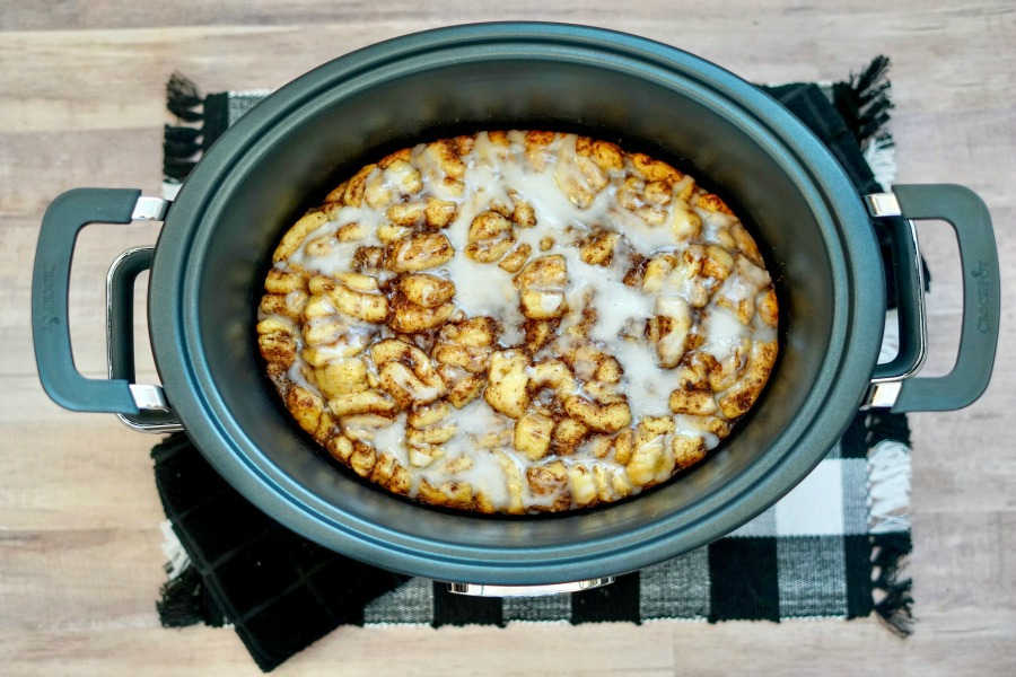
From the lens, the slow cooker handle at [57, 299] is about 0.539 m away.
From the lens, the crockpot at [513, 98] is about 0.604 m away.
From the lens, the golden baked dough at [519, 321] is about 0.599 m away.
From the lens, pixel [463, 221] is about 0.604 m away.
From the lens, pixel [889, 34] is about 0.700 m away.
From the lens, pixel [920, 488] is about 0.684 m away.
